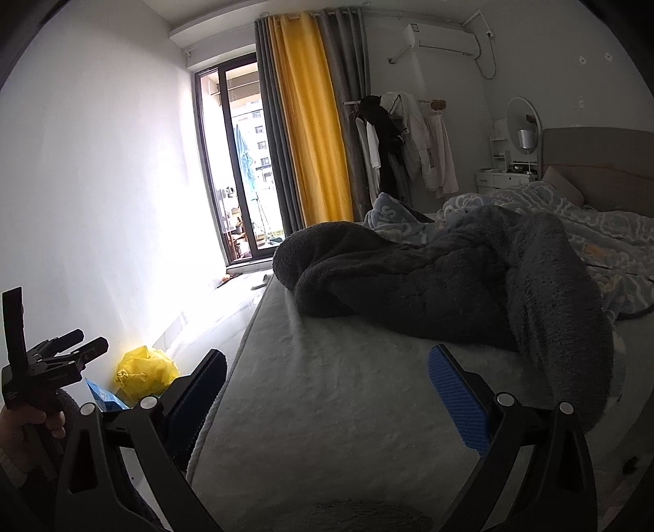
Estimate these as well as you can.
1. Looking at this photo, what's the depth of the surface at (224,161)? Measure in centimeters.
About 220.3 cm.
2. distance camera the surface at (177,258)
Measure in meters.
About 1.593 m.
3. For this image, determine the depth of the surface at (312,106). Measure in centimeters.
About 176.5 cm.
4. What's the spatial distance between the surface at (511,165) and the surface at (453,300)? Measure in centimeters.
About 223.7 cm.
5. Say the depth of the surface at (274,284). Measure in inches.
About 30.2 in.
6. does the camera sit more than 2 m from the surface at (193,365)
Nope.
